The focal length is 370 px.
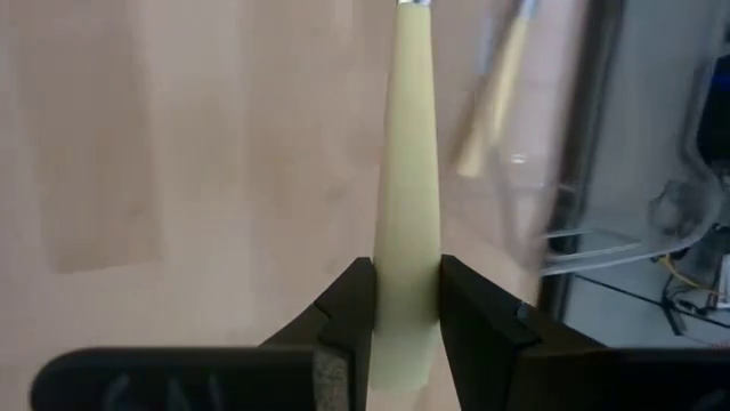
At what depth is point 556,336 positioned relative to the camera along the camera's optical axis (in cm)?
6.1

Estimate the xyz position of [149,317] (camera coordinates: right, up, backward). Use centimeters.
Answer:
(-12.5, -6.4, -21.2)

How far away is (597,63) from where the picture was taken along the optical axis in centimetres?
29.6

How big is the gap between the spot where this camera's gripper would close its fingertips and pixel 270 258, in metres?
0.144

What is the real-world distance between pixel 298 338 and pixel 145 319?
195mm

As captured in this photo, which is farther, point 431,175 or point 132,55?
point 132,55

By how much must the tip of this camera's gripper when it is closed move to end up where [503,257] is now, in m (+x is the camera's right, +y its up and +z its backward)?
(0.107, -0.025, -0.210)

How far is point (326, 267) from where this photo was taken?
252 mm

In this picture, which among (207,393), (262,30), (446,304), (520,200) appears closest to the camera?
(207,393)

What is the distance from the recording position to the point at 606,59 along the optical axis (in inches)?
11.62

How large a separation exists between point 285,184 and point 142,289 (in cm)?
10.0

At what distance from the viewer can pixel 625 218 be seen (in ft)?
1.149

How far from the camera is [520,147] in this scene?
0.287m

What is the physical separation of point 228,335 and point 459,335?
19.5 cm

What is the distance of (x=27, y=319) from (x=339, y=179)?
180 millimetres

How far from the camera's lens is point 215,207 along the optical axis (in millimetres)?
212

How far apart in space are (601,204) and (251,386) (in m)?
0.373

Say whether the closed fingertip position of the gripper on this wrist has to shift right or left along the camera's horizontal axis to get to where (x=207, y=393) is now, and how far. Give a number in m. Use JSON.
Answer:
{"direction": "left", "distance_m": 0.026}

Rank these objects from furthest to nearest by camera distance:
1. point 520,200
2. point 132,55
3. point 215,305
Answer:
point 520,200
point 215,305
point 132,55

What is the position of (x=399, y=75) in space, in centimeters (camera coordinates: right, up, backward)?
(0.9, 3.6, -10.3)

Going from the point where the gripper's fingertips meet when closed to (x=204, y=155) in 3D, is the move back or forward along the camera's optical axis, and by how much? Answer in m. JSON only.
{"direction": "forward", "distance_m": 0.094}

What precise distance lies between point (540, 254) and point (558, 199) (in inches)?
2.06

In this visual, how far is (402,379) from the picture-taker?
0.328 feet

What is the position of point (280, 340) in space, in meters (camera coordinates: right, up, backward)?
(-0.014, -0.022, -0.060)

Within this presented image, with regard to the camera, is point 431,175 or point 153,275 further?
point 153,275

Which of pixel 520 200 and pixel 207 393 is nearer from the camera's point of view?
pixel 207 393

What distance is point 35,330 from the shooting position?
0.190m
